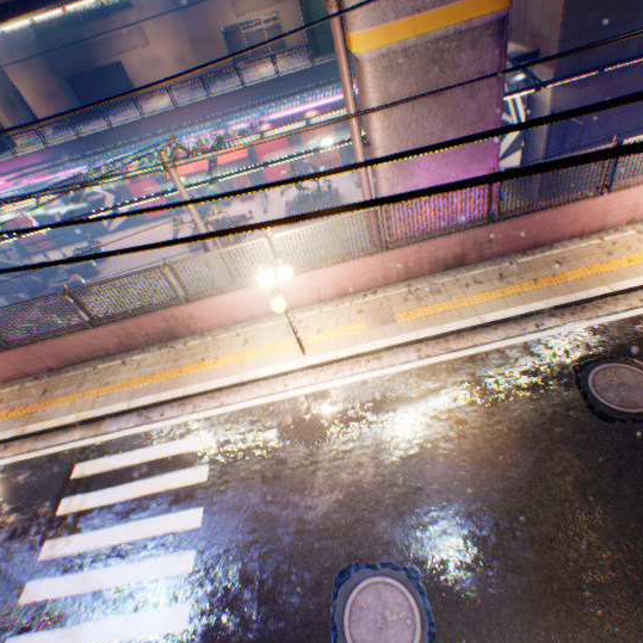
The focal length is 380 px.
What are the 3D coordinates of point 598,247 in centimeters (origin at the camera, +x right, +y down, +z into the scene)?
(659, -175, 891)

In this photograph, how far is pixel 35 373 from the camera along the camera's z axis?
423 inches

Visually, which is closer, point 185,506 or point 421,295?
point 185,506

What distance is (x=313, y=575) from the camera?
227 inches

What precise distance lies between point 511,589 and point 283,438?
440 cm

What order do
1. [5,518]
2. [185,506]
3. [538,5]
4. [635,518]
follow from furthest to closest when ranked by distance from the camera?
[538,5] → [5,518] → [185,506] → [635,518]

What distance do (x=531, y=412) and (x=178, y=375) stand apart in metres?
7.73

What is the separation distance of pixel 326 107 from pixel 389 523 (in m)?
28.6

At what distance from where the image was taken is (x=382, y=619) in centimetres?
517

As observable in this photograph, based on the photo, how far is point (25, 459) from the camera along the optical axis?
8963 millimetres

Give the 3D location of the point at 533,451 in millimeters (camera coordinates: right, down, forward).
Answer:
(3536, 2164, 6223)

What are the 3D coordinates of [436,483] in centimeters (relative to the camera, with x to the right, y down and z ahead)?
(191, 270, 626)

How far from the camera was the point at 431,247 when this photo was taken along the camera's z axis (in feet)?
29.9

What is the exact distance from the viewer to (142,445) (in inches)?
330

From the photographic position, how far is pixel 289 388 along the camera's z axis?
849 centimetres

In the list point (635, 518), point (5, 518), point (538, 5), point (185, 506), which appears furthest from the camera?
point (538, 5)

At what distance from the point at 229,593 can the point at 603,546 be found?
5.46 meters

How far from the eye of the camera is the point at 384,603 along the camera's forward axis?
5.30 m

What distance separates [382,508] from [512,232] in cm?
690

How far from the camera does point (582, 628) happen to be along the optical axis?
4.60 m

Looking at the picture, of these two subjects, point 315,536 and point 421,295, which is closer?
point 315,536

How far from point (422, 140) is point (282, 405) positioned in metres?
6.95
